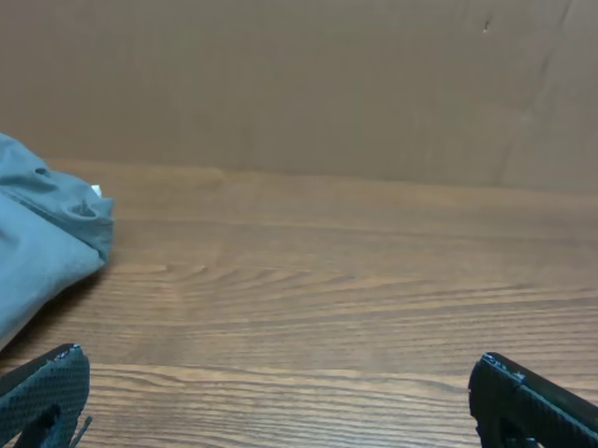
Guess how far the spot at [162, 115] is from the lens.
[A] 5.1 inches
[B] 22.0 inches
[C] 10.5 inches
B
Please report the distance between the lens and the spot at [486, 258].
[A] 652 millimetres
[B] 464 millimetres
B
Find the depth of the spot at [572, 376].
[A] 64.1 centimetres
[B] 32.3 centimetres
B
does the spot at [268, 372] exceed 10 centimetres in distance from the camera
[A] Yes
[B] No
A
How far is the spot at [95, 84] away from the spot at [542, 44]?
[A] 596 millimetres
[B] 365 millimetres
A
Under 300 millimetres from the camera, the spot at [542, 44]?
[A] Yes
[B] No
B
